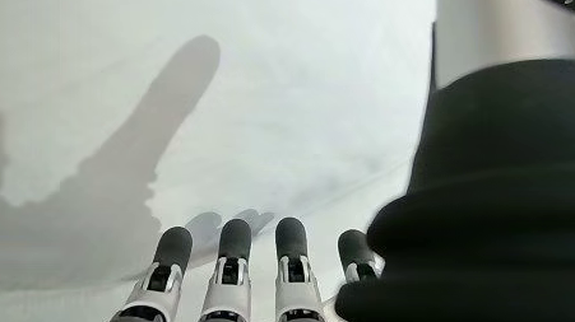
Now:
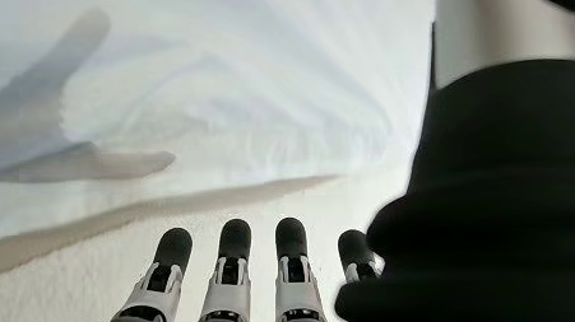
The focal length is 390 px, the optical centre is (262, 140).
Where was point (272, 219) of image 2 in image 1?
hidden
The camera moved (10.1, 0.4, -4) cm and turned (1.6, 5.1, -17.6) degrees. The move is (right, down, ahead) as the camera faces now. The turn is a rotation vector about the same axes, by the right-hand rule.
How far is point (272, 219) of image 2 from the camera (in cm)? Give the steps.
Match in image 1: hidden, so can't triangulate
Depth ≈ 31.5 cm
